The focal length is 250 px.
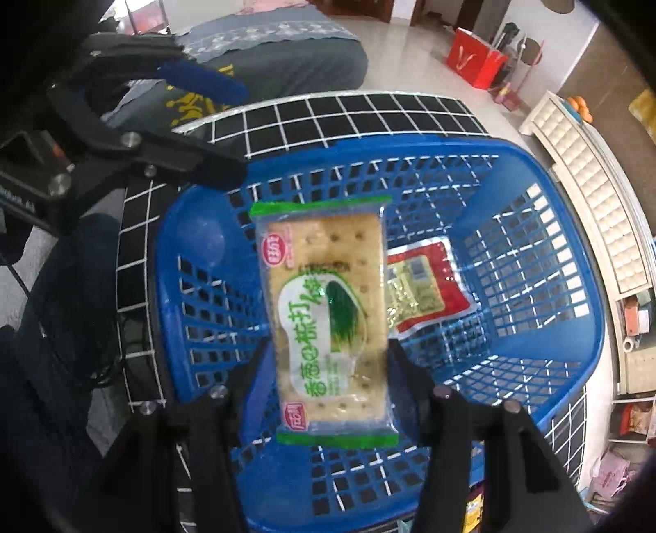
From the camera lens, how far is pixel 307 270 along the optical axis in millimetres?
114

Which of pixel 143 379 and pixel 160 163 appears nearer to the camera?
pixel 160 163

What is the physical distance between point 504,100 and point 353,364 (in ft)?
6.622

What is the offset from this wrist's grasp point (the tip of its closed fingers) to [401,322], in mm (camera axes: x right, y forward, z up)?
(62, 83, -2)

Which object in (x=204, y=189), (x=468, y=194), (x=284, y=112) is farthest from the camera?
(x=284, y=112)

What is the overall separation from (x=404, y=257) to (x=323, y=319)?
0.142 m

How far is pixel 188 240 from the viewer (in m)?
0.114

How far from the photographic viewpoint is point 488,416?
2.50 inches

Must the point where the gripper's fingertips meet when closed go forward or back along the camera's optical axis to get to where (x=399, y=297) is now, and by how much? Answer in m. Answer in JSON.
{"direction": "forward", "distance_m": 0.089}

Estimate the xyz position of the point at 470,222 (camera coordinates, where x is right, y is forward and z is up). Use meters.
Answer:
(0.140, 0.217, 0.056)

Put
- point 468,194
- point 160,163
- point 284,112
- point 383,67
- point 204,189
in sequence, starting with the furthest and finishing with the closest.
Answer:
point 383,67 → point 284,112 → point 468,194 → point 204,189 → point 160,163

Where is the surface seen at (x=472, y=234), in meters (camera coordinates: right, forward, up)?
(0.151, 0.232, 0.047)

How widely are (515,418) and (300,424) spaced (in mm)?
100

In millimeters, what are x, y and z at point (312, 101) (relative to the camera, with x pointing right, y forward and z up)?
(-25, 310, 266)

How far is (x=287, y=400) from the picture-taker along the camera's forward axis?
0.371 feet

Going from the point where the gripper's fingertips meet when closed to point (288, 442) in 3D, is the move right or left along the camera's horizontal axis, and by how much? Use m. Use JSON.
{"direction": "left", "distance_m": 0.022}

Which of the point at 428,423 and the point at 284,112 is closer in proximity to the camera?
the point at 428,423

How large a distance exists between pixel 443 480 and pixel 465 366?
0.202m

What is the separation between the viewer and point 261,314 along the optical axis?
0.710 feet

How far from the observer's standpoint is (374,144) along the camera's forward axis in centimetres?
12.0

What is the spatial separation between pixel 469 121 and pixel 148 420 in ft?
1.705

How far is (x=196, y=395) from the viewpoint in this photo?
0.085 m

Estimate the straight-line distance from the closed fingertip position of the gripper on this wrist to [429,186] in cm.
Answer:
12.5

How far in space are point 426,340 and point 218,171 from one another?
0.709 ft

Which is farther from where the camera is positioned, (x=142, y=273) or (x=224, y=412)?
(x=142, y=273)

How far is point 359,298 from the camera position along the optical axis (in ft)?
0.366

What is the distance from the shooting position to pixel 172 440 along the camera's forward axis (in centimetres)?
6.1
